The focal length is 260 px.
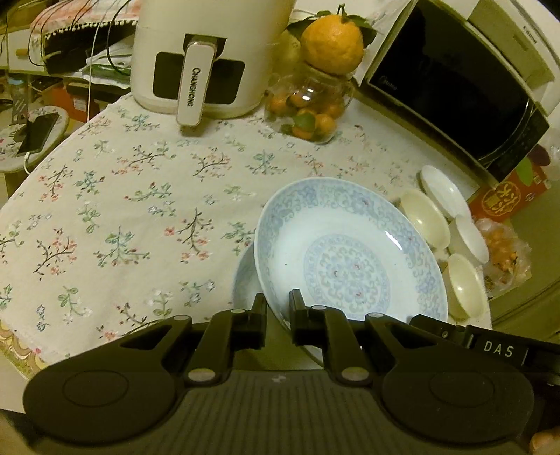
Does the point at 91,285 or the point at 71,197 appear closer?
the point at 91,285

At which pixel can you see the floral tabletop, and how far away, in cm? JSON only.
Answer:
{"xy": [122, 209], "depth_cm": 23.5}

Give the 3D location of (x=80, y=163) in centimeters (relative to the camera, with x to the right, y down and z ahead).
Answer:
(-24.4, -9.2, 24.5)

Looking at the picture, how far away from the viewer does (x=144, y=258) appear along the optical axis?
218 millimetres

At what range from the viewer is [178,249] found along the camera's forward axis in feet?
0.773

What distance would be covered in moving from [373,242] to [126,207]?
24.6 cm

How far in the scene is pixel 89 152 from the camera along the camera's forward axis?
0.257 meters

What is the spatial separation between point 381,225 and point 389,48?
37.7 cm

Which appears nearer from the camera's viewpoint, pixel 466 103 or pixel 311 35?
pixel 311 35

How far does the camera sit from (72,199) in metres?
0.218

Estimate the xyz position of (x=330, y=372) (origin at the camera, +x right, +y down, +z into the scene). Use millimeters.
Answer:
(14, 35, 60)

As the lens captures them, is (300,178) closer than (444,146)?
Yes

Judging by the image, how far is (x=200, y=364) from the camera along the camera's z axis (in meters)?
0.063

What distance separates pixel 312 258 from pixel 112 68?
0.728 metres

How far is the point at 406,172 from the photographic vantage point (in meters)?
0.505

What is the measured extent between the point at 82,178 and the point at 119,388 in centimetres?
28.8

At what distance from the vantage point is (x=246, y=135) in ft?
1.174

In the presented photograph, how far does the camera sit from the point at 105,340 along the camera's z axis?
0.166 meters
